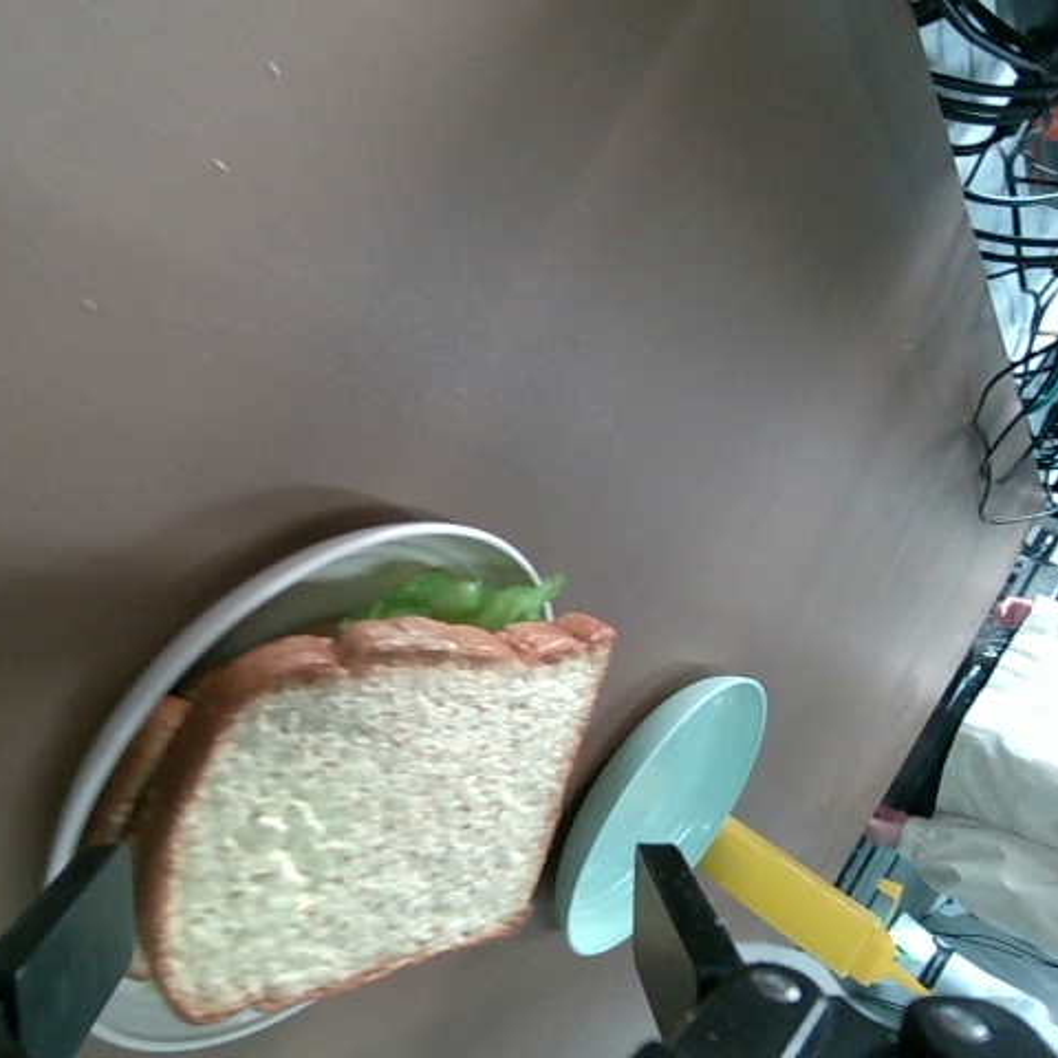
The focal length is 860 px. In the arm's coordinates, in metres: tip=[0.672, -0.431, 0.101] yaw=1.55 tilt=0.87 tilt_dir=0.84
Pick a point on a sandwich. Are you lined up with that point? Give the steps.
Sandwich: at (336, 821)
Spot straight below the gripper: (216, 689)
Offset right in the picture: about 0.018 m
Offset up in the picture: about -0.051 m
Picture right, in the arm's axes = (cos(yaw), sin(yaw)) = (cos(1.55), sin(1.55)) = (0.021, 1.000)
Picture up, in the arm's axes = (-sin(yaw), cos(yaw)) = (-1.000, 0.021)
Move = offset right * picture right + offset up * picture up = 0.018 * (0.021, 1.000) + (-0.051) * (-1.000, 0.021) = (0.051, 0.017) m
Target = tip + move = (0.672, -0.431) + (0.051, 0.017) = (0.723, -0.414) m
Distance to move = sqrt(0.051^2 + 0.017^2) = 0.054 m
Lined up (within 0.02 m)? 0.054 >= 0.02, so no
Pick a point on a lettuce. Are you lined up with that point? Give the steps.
Lettuce: at (439, 596)
Spot straight below the gripper: (216, 689)
Offset right in the picture: about 0.087 m
Offset up in the picture: about -0.029 m (measured parallel to the ground, though from here the point appears above the landing spot)
Picture right, in the arm's axes = (cos(yaw), sin(yaw)) = (cos(1.55), sin(1.55)) = (0.021, 1.000)
Picture up, in the arm's axes = (-sin(yaw), cos(yaw)) = (-1.000, 0.021)
Move = offset right * picture right + offset up * picture up = 0.087 * (0.021, 1.000) + (-0.029) * (-1.000, 0.021) = (0.031, 0.086) m
Target = tip + move = (0.672, -0.431) + (0.031, 0.086) = (0.703, -0.345) m
Distance to move = sqrt(0.031^2 + 0.086^2) = 0.091 m
Lined up (within 0.02 m)? 0.091 >= 0.02, so no
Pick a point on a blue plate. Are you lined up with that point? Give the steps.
Blue plate: at (668, 787)
Spot straight below the gripper: (216, 689)
Offset right in the picture: about 0.286 m
Offset up in the picture: about -0.305 m
Picture right, in the arm's axes = (cos(yaw), sin(yaw)) = (cos(1.55), sin(1.55)) = (0.021, 1.000)
Picture up, in the arm's axes = (-sin(yaw), cos(yaw)) = (-1.000, 0.021)
Move = offset right * picture right + offset up * picture up = 0.286 * (0.021, 1.000) + (-0.305) * (-1.000, 0.021) = (0.311, 0.280) m
Target = tip + move = (0.672, -0.431) + (0.311, 0.280) = (0.983, -0.151) m
Distance to move = sqrt(0.311^2 + 0.280^2) = 0.418 m
Lined up (within 0.02 m)? 0.418 >= 0.02, so no
